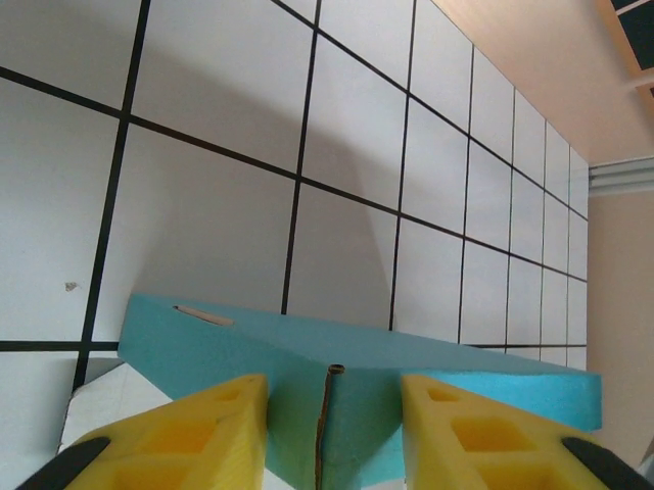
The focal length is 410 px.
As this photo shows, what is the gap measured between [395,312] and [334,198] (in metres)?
0.102

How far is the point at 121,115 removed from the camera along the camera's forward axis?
0.581 ft

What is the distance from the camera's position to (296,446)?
8.4cm

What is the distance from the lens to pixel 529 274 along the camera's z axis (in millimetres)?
481

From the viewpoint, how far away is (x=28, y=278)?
0.500ft

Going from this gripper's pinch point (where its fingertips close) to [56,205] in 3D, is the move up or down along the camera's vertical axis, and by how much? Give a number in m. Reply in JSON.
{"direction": "up", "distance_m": 0.051}

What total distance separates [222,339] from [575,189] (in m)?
0.659

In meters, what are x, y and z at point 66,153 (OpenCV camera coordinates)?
(-0.105, -0.038, 0.163)

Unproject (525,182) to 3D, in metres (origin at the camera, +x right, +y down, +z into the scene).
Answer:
(0.241, -0.078, 0.482)

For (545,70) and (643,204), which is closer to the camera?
(545,70)

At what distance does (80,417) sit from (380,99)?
265 mm

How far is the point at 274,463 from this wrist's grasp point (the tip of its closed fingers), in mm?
19

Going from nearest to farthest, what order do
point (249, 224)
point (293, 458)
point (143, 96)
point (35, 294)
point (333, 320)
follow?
point (293, 458) < point (35, 294) < point (143, 96) < point (249, 224) < point (333, 320)

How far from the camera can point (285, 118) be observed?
0.239 metres

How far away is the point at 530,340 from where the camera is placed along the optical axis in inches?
18.76

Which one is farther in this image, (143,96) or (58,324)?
(143,96)

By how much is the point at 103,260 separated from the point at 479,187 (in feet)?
1.131

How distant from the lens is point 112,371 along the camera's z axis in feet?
0.562

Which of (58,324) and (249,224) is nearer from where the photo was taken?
(58,324)

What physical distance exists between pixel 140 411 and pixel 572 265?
61.2 centimetres

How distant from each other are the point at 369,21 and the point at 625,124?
0.431 m

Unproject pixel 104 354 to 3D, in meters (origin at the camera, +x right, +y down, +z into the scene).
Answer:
(-0.093, 0.045, 0.169)

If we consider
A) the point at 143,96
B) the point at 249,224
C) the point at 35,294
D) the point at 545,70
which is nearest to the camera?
the point at 35,294

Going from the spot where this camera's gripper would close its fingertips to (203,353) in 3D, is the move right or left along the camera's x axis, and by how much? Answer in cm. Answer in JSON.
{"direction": "left", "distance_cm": 3.8}

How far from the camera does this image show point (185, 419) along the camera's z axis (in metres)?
0.071

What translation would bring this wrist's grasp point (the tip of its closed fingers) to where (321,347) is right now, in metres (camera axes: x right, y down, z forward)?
(-0.002, -0.007, 0.015)

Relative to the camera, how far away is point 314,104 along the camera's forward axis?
255mm
